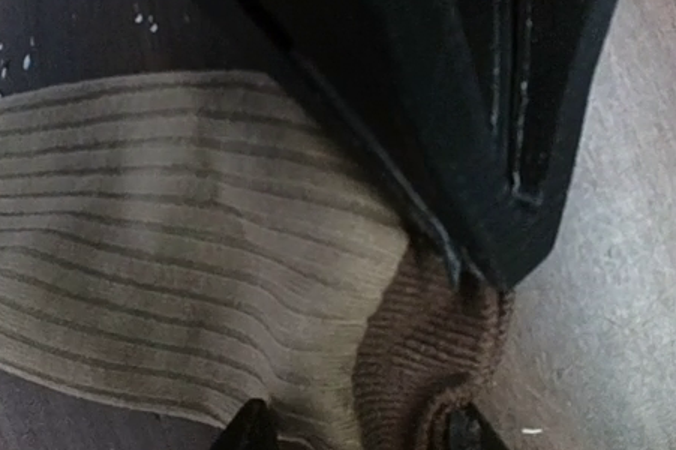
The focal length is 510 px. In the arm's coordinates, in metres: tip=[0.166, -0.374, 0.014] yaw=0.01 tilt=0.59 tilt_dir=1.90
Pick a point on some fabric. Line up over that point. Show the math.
Fabric: pixel (162, 245)
Spot straight below the gripper: (359, 423)
Offset right in the picture ~ -0.045 m
Offset up in the picture ~ 0.036 m
Picture right, in the arm's axes = (cos(yaw), sin(yaw)) = (cos(0.01), sin(0.01)) = (1.000, 0.010)
Picture up, in the arm's axes = (-sin(yaw), cos(yaw)) = (-0.010, 1.000)
Move = offset right * picture right + offset up * picture up = -0.045 * (1.000, 0.010) + 0.036 * (-0.010, 1.000) = (-0.045, 0.036) m
New position = tip + move = (0.166, -0.374) + (-0.045, 0.036) = (0.121, -0.338) m
Distance to move = sqrt((-0.045)**2 + 0.036**2) = 0.058 m
Lined up before moving (within 0.02 m)? 0.058 >= 0.02, so no
